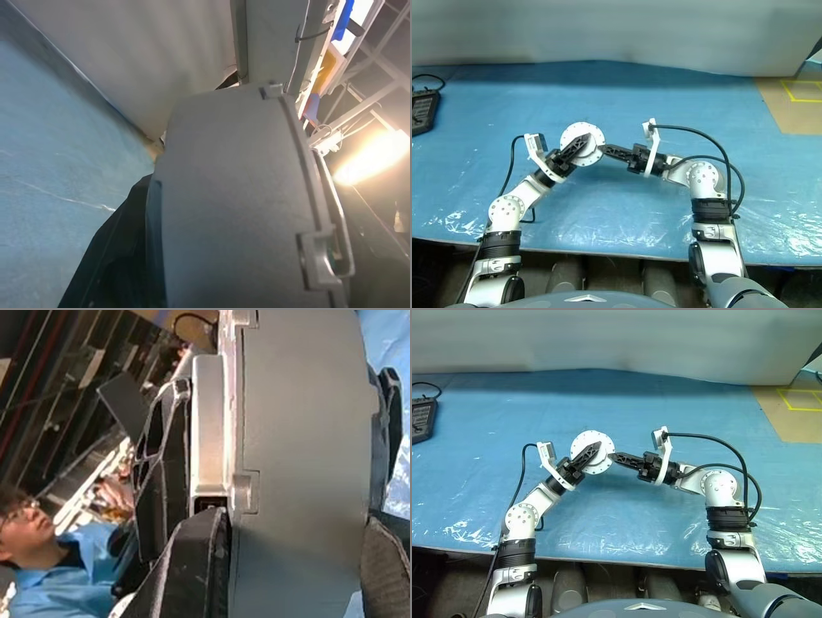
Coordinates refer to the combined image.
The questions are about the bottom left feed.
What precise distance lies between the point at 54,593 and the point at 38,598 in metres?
0.036

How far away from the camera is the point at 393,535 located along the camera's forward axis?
0.079 meters

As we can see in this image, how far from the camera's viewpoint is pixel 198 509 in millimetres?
112

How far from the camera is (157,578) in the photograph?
0.074 meters

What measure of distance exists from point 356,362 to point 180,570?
0.052 meters

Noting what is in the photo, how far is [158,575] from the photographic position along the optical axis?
2.93 inches

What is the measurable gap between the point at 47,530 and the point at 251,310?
1.076 metres

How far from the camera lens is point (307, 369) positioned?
92 millimetres

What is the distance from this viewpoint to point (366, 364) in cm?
9.4

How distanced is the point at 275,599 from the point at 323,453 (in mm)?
33

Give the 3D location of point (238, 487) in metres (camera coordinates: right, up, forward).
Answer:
(0.006, -0.004, 0.089)

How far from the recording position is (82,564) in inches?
43.24

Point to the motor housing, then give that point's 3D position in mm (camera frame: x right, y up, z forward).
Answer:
(298, 439), at (17, 4, 88)

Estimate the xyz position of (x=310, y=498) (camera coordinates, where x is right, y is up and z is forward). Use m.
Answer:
(0.020, -0.006, 0.089)

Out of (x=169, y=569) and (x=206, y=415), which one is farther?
(x=206, y=415)

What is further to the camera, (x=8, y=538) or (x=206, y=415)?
(x=8, y=538)

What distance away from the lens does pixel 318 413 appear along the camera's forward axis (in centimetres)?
8.9
